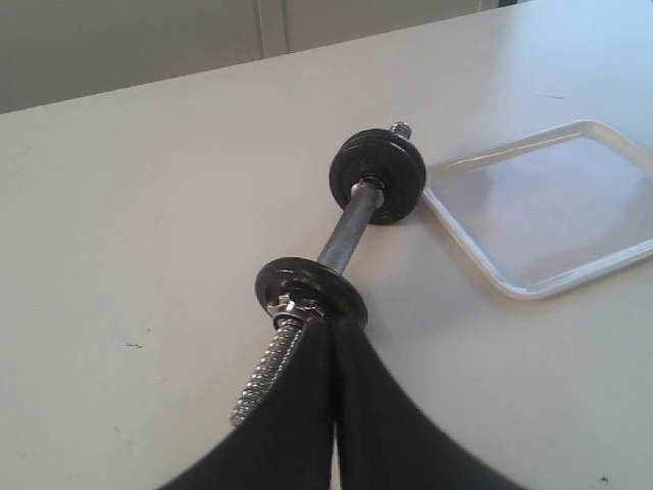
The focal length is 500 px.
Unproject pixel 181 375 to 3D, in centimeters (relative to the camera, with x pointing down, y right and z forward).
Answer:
(11.8, -11.1, 38.9)

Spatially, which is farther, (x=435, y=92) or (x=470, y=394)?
(x=435, y=92)

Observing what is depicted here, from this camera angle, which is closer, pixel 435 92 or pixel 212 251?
pixel 212 251

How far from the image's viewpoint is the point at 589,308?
42.1cm

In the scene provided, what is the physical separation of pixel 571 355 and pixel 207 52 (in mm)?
843

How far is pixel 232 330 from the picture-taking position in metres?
0.418

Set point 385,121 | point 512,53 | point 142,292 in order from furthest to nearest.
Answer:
1. point 512,53
2. point 385,121
3. point 142,292

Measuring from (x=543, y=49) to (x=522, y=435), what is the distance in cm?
66.7

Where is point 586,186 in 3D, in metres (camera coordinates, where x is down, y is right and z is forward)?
(-0.039, 0.279, 0.541)

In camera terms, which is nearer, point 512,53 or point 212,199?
point 212,199

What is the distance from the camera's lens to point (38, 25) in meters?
0.843

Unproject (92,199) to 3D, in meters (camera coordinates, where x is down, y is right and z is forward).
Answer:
(-0.025, -0.254, 0.554)

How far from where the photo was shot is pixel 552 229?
1.615ft

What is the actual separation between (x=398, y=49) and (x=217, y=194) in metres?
0.456

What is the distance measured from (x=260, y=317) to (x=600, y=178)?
0.397m

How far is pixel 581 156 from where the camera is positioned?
0.584 metres

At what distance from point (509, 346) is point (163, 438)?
26.6cm

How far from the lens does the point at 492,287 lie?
17.35 inches

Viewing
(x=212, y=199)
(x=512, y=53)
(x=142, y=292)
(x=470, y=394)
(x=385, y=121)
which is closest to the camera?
(x=470, y=394)

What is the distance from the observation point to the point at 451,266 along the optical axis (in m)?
0.461

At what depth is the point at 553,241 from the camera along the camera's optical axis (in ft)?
1.570

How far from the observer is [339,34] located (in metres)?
1.073

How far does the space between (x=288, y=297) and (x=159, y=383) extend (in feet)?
0.401
